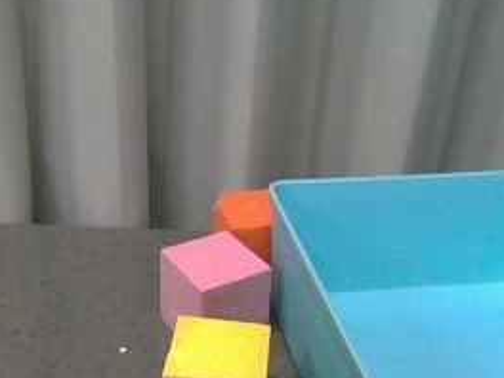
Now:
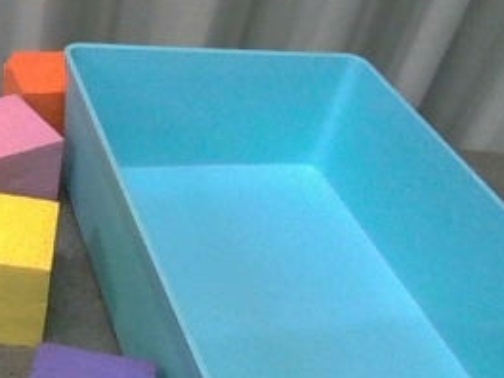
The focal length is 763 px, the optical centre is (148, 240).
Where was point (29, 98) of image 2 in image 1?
[238, 233]
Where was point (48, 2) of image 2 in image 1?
[252, 147]
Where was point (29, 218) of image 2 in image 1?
[243, 341]
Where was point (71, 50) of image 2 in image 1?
[275, 187]
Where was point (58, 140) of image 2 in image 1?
[266, 269]
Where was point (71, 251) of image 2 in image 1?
[284, 373]
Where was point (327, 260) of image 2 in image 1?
out of view
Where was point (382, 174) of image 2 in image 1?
out of view
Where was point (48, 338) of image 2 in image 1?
out of view
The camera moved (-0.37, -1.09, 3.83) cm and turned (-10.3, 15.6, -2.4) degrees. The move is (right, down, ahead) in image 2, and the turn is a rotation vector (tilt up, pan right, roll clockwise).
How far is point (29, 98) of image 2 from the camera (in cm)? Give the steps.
In image 1: (238, 233)
Lens distortion: small
Without the rotation = (238, 233) rotated by (10.3, -15.6, 2.4) degrees = (31, 92)
Shift in y = 92 - 98 = -6 px, too small to triangulate
Estimated depth ≈ 53.0 cm
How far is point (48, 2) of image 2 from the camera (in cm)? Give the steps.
In image 1: (252, 147)
Lens distortion: small
Without the rotation = (252, 147) rotated by (10.3, -15.6, 2.4) degrees = (49, 3)
Shift in x = 49 - 48 = 1 px, too small to triangulate
Estimated depth ≈ 61.4 cm
